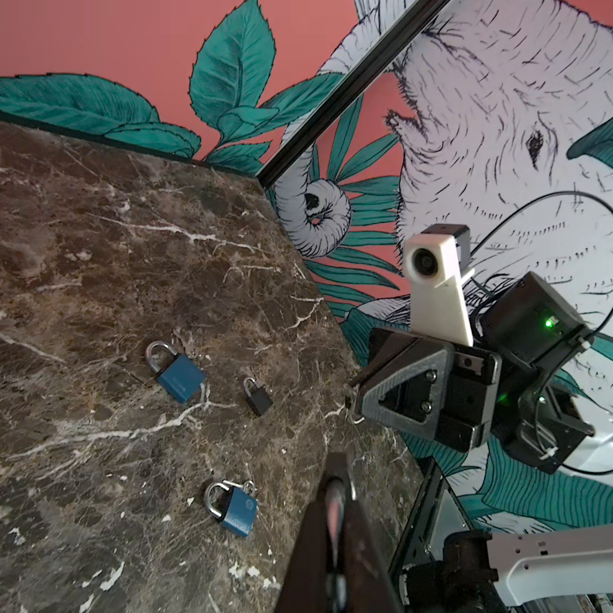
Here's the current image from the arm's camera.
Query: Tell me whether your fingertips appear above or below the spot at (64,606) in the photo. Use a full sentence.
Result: The fingertips appear above the spot at (64,606) in the photo.
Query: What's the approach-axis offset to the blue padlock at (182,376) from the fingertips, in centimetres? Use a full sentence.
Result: Ignoring sideways offset, the blue padlock at (182,376) is ahead of the fingertips along the tool axis by 28.1 centimetres.
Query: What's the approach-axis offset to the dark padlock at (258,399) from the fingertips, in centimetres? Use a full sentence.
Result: Ignoring sideways offset, the dark padlock at (258,399) is ahead of the fingertips along the tool axis by 33.2 centimetres.
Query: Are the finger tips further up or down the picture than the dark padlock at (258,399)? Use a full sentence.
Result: In the picture, the finger tips appear further down.
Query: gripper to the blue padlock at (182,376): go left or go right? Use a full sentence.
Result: Aligning the TCP with the blue padlock at (182,376) requires a shift to the left.
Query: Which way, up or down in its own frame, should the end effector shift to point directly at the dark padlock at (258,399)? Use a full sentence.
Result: For pointing at the dark padlock at (258,399), the required vertical shift in the gripper's own frame is down.
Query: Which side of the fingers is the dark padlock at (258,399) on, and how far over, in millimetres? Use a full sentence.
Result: The horizontal offset in the image from the tool tip to the dark padlock at (258,399) is 95 millimetres left.
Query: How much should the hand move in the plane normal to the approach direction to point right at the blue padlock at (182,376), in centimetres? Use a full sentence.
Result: The sideways and vertical offset from the gripper's axis to the blue padlock at (182,376) is 16.6 centimetres left and 15.9 centimetres down.
